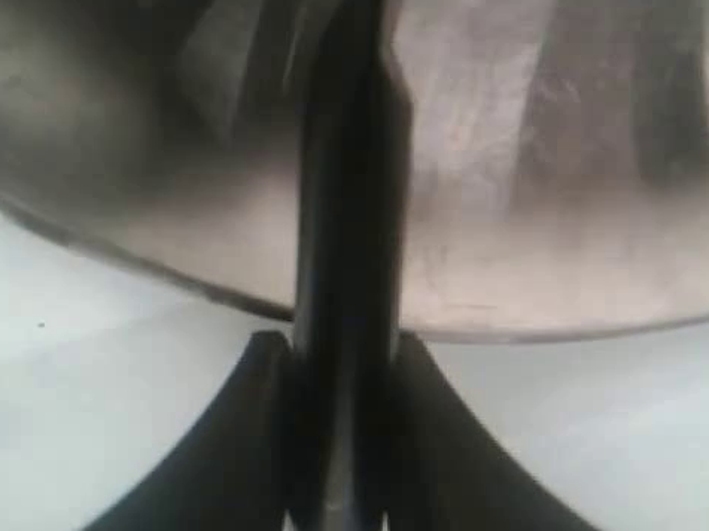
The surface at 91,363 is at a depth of 0.13 m.
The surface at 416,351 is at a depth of 0.11 m.
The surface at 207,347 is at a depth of 0.14 m.
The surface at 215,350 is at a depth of 0.14 m.
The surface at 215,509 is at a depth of 0.07 m.
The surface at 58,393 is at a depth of 0.14 m.
